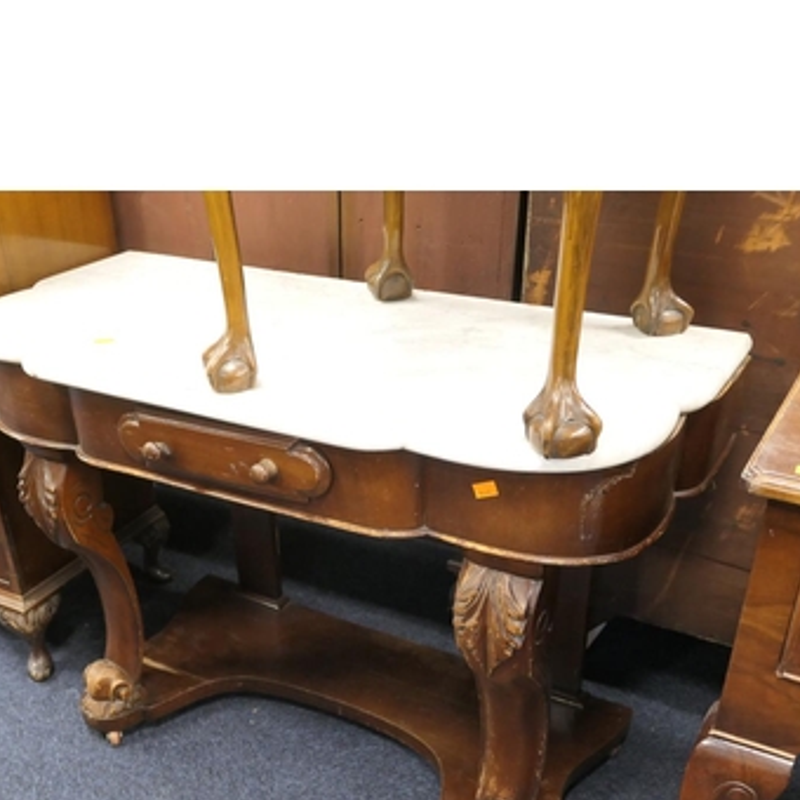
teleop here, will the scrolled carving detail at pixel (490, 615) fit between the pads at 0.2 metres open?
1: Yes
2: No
1: Yes
